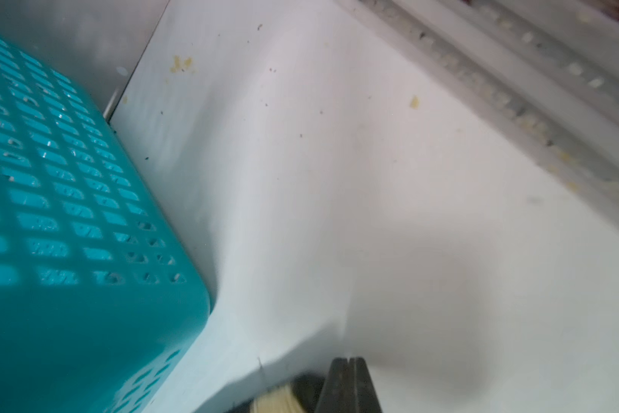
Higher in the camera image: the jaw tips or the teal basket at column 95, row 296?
The teal basket at column 95, row 296 is higher in the camera image.

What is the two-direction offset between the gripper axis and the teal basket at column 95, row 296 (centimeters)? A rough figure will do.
Move 8 cm left and 3 cm up.

